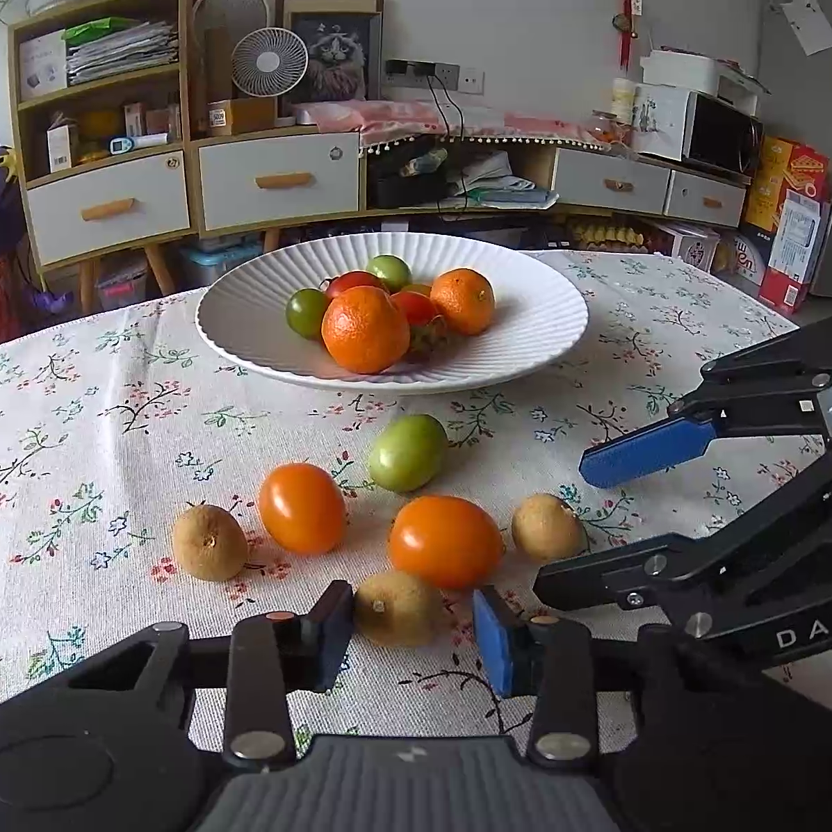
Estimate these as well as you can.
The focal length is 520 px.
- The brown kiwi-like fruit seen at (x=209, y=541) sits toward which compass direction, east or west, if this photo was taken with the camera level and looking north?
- West
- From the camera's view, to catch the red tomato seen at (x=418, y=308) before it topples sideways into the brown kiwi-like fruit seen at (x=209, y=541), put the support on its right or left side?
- Left
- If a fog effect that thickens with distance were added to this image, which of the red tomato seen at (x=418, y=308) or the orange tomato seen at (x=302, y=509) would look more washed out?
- The red tomato
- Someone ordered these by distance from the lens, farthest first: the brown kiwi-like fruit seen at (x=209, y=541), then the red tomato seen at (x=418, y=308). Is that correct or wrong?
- Wrong
